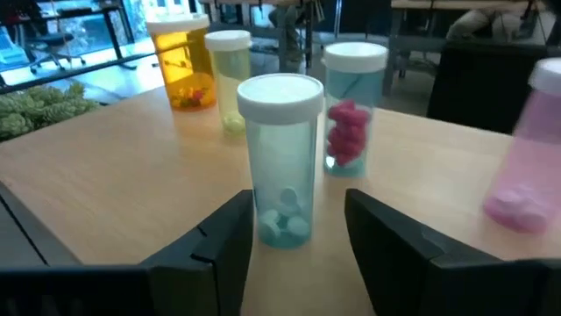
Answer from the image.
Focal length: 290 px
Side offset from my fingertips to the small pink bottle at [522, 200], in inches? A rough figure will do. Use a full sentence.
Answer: Compared with the fingertips, the small pink bottle at [522, 200] sits off to the side by 3 in right.
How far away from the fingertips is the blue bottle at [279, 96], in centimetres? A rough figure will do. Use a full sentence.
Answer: The gap between the jaw tips and the blue bottle at [279, 96] is about 5 cm.
